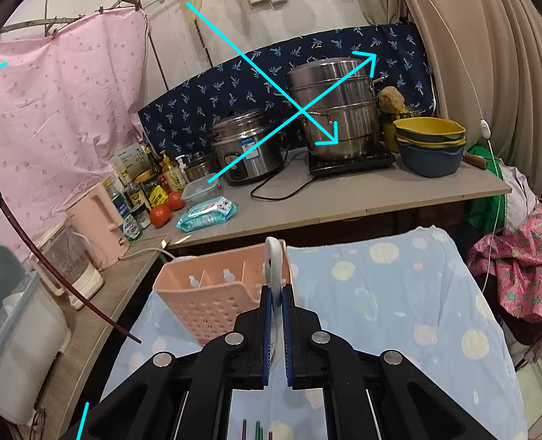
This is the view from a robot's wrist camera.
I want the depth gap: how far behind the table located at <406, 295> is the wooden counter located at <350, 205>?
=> My estimate is 9.1 in.
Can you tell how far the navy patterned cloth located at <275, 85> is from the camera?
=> 35.4 in or so.
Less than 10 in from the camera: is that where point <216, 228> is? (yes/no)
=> No.
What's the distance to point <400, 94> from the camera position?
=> Maybe 25.5 in.
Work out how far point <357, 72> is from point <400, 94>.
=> I'd say 9.6 in.
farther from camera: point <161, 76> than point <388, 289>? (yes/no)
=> Yes.
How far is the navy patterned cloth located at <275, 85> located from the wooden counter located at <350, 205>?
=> Close to 26.8 in.
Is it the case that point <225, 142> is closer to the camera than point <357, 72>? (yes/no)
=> No.
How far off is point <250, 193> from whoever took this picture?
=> It's roughly 31.3 in from the lens.
